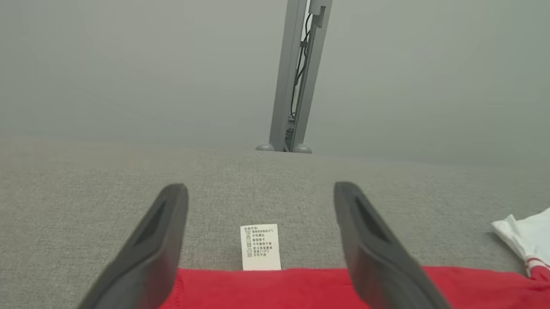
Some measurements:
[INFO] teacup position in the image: Teacup not visible
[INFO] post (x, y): (304, 31)
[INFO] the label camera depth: 23.9 centimeters
